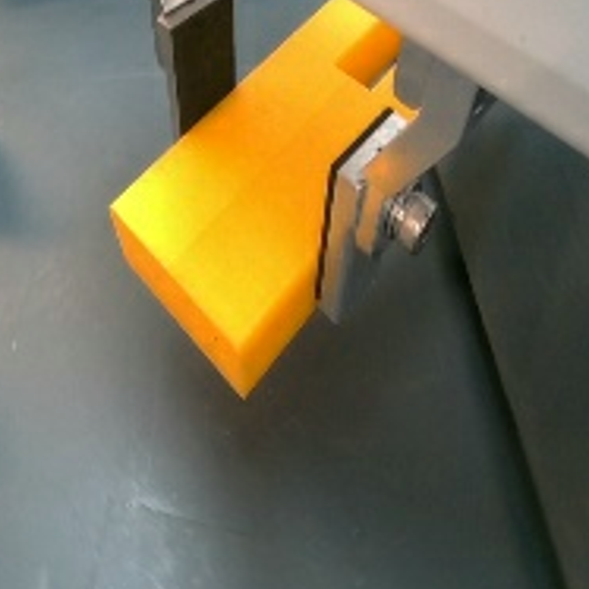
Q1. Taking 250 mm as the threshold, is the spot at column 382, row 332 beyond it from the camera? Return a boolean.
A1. False

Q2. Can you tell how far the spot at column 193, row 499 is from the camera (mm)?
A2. The spot at column 193, row 499 sits about 162 mm away.

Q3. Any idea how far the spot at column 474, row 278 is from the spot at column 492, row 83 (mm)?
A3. Close to 142 mm.

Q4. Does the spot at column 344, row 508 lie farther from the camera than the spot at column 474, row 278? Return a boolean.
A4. False

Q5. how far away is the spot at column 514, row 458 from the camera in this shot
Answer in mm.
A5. Around 183 mm.

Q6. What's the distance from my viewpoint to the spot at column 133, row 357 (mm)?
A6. Close to 181 mm.

